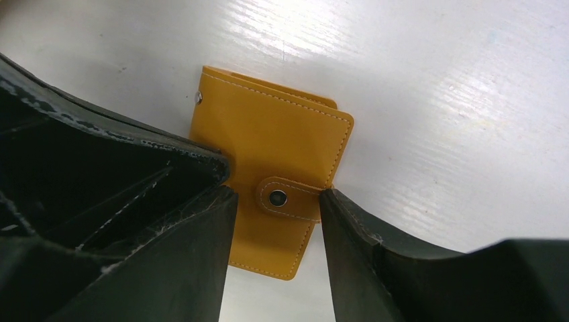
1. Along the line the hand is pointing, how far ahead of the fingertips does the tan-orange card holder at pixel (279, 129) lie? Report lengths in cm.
2.3
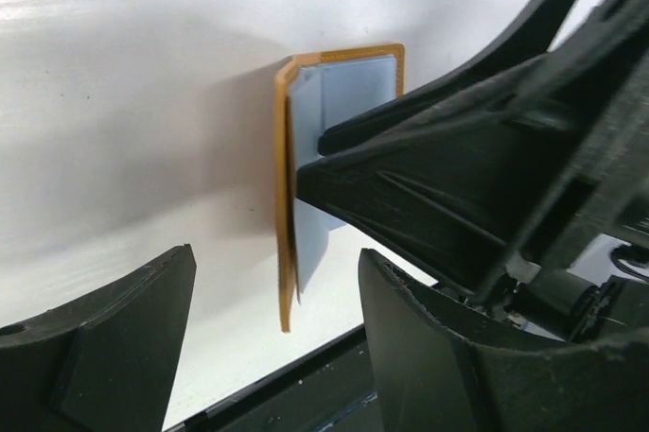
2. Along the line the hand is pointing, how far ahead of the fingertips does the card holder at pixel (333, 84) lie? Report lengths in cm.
10.7
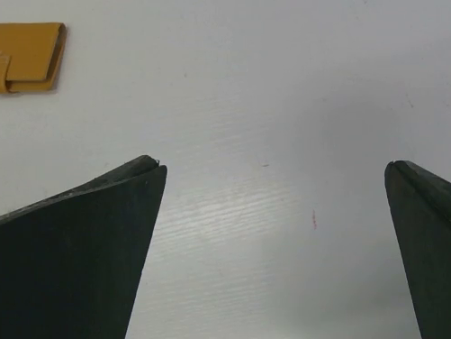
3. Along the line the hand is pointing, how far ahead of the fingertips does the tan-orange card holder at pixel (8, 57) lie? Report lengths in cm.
22.3
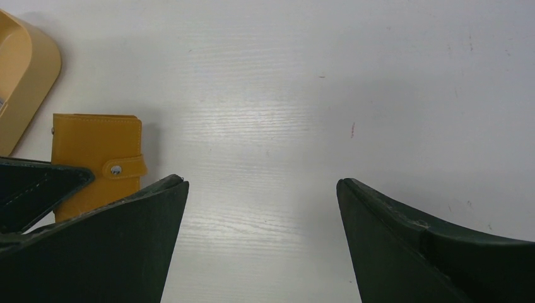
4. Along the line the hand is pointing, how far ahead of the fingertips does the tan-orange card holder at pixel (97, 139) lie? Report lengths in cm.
9.4
